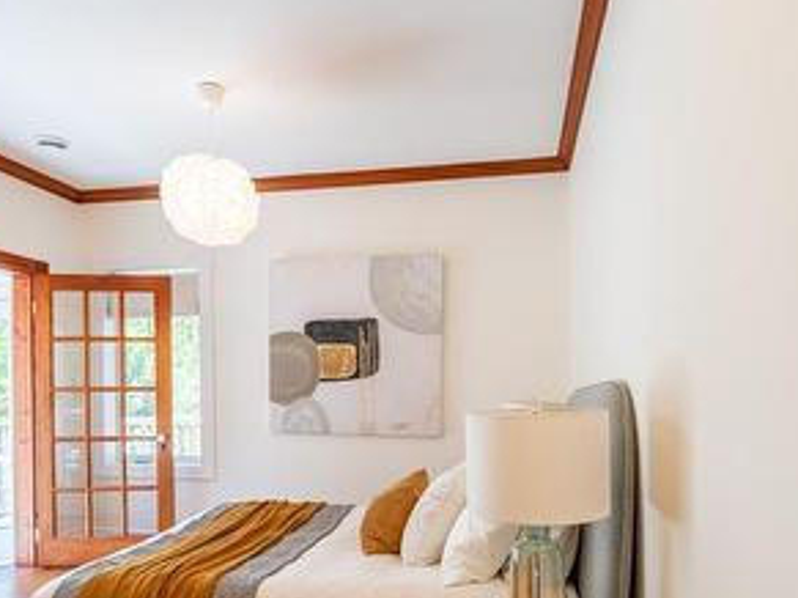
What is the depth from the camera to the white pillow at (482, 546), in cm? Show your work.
Edges: (477, 512), (445, 584)
Real size across the line of sight ≈ 27.0 cm
Size in the image = √((477 - 445)² + (584 - 512)²) = 79 px
Focal length ≈ 650 px
Depth = focal length · real size / size in the image = 650 · 27.0 / 79 = 222.2 cm
